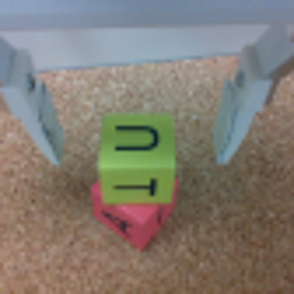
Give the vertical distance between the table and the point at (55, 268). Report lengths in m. 0.000
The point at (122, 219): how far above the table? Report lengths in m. 0.026
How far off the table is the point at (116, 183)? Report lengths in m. 0.058
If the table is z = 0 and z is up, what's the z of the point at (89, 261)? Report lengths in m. 0.000
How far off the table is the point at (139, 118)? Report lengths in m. 0.069
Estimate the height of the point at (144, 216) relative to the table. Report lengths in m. 0.037
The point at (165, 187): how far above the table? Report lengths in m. 0.053
